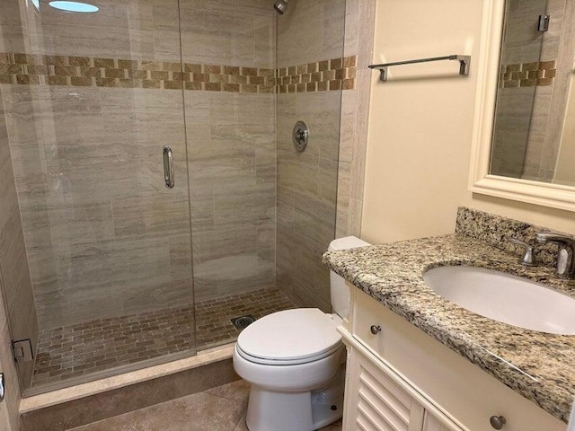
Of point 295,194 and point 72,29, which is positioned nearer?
point 72,29

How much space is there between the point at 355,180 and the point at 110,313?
171 centimetres

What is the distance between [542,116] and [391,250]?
0.61m

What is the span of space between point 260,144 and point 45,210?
136cm

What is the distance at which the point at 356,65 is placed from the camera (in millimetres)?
1957

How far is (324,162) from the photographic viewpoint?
2.30m

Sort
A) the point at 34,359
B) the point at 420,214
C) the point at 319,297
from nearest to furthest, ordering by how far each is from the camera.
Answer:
the point at 420,214, the point at 34,359, the point at 319,297

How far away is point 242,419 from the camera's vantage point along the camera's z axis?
6.14 ft

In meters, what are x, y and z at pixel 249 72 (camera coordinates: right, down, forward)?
(-0.25, -0.93, 2.66)

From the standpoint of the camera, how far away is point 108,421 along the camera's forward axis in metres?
1.85

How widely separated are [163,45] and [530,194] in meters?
2.07

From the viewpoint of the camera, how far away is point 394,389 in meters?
1.10

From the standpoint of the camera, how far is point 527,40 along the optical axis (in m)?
1.25

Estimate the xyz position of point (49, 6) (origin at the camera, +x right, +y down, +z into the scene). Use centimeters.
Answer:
(-122, -108, 212)

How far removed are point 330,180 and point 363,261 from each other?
113 centimetres

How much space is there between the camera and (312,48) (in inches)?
91.6

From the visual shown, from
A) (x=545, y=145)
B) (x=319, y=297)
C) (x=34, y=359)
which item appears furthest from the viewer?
(x=319, y=297)

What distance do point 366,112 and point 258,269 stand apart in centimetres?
149

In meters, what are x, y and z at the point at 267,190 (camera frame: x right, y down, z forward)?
(-0.14, -0.17, 2.88)

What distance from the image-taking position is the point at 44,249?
2.34m

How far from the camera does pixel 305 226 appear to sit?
2.60 metres

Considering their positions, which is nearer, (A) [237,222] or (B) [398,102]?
(B) [398,102]

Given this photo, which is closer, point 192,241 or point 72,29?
point 72,29
